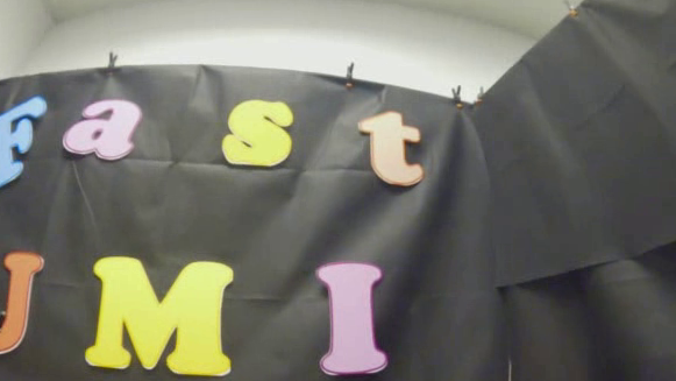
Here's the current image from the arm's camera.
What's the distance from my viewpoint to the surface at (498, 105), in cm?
About 114.9 cm
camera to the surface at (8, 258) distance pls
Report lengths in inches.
About 26.5 in
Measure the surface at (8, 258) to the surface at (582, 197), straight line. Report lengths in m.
About 1.420 m
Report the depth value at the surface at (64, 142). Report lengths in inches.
About 34.3 in
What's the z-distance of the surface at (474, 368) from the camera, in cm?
About 81.6 cm
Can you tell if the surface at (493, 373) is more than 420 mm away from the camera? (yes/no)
Yes
